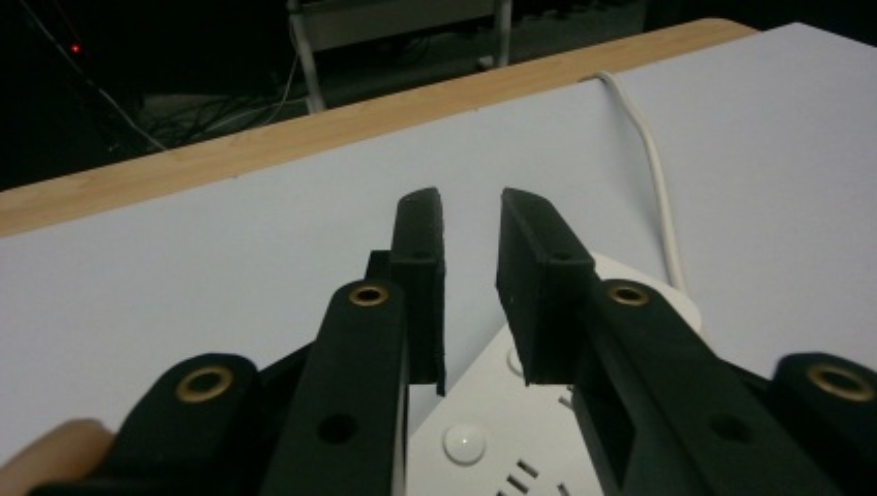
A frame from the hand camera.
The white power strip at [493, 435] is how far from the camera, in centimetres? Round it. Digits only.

16

